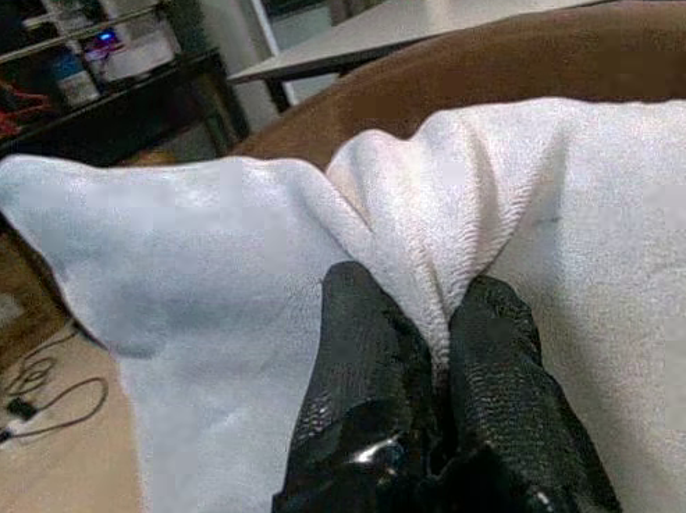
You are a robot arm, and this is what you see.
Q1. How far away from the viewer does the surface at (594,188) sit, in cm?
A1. 10

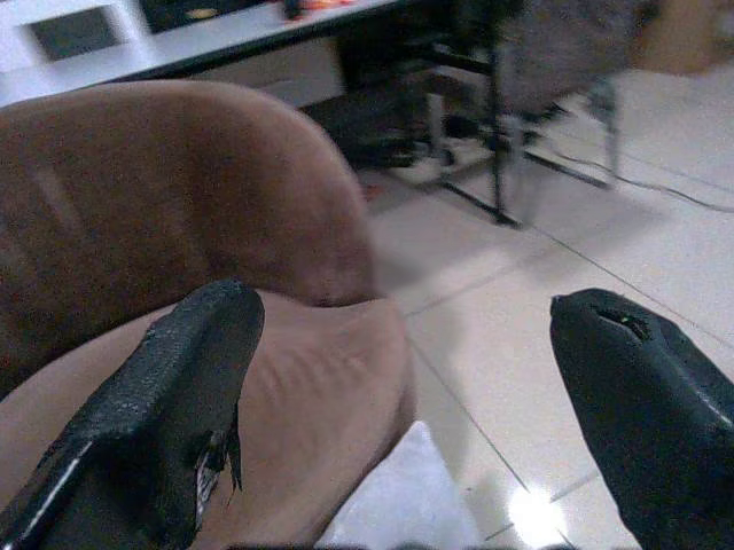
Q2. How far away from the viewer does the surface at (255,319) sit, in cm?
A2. 10

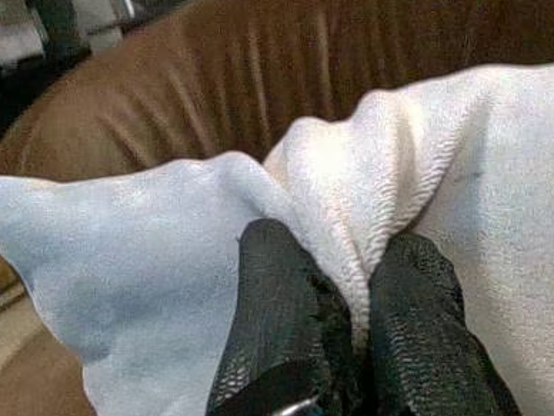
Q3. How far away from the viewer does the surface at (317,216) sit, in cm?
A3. 9

